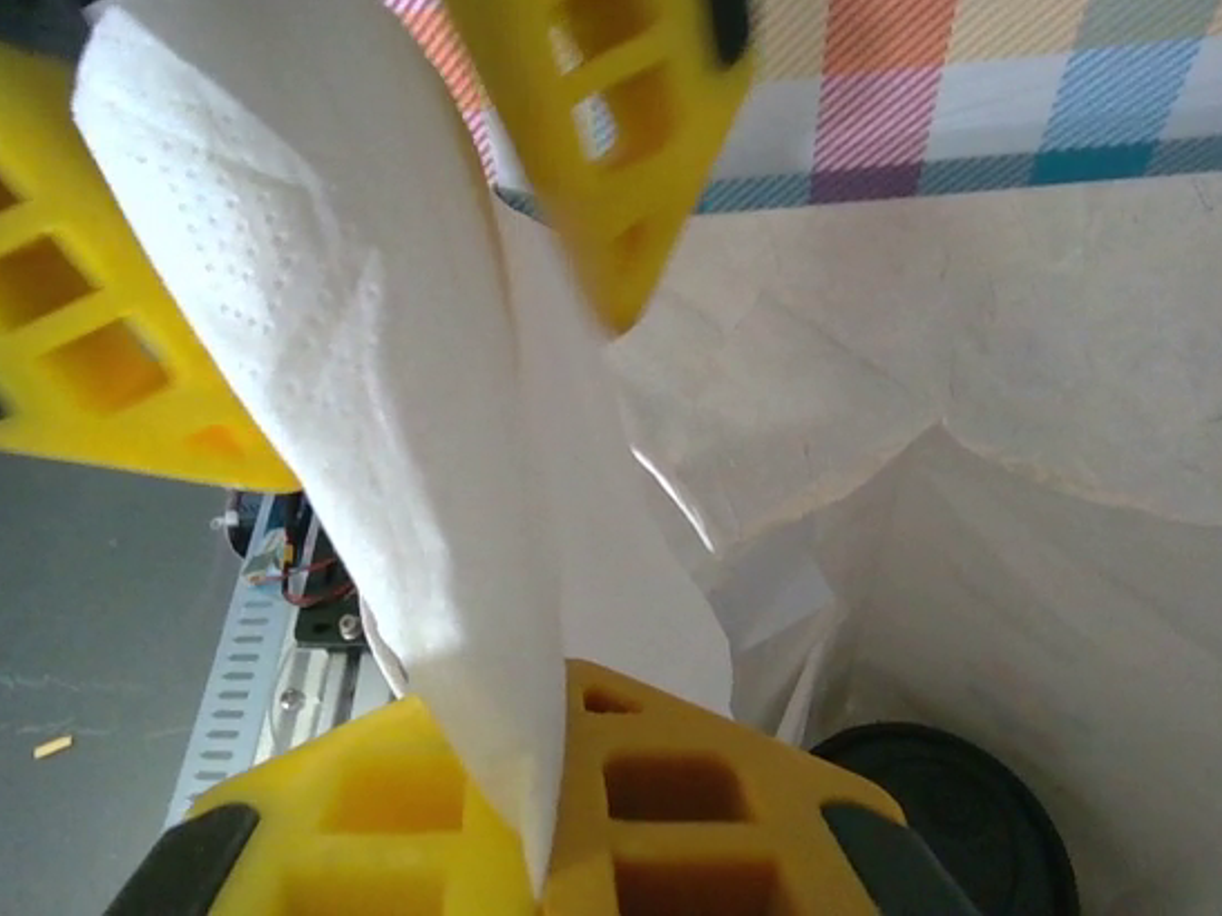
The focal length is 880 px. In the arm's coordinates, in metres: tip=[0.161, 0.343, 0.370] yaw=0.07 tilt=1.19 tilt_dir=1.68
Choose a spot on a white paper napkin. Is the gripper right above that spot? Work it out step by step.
White paper napkin: at (378, 403)
Where the gripper would land: (537, 714)
Gap right in the image ≈ -0.007 m
Gap up in the image ≈ 0.005 m
Image right, in the arm's axes = (cos(yaw), sin(yaw)) = (cos(0.07), sin(0.07)) = (0.998, 0.070)
Image up, in the arm's axes = (-sin(yaw), cos(yaw)) = (-0.070, 0.998)
Move = gap right × image right + gap up × image up = -0.007 × (0.998, 0.070) + 0.005 × (-0.070, 0.998) = (-0.007, 0.005) m
Target = tip + move = (0.161, 0.343) + (-0.007, 0.005) = (0.154, 0.348) m
Length of the move = √((-0.007)² + 0.005²) = 0.009 m
Lined up (within 0.02 m)? 0.009 < 0.02, so yes
